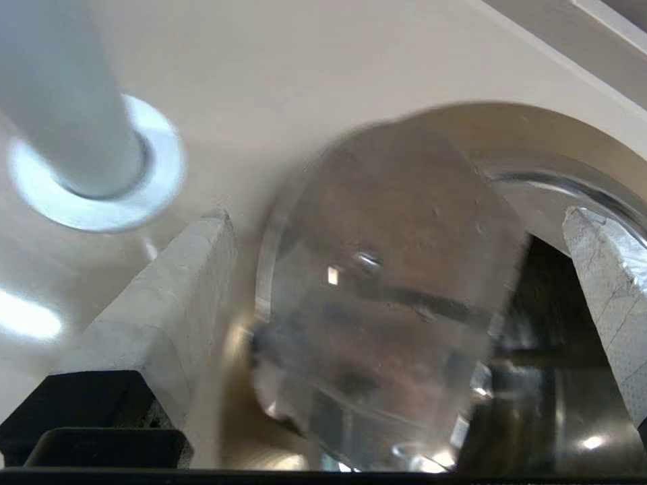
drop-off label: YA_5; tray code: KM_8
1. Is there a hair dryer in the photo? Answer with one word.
No
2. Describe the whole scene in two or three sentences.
A shiny, round metal basin or container sits in a pale, glossy surface, with a blurry, see-through object over part of it. Two light-coloured gripper fingers reach in from the left and right edges. At the upper left, a grey post rises from a round, pale base.
3. Report the point-to-point distance between pixel (257, 43) and the spot near (538, 303).
They're about 18.8 cm apart.
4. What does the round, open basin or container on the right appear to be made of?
It appears to be made of shiny metal.
5. Let me check the distance from pixel (633, 41) to the spot near (389, 283).
21.9 cm
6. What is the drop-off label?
The drop-off label is YA_5.
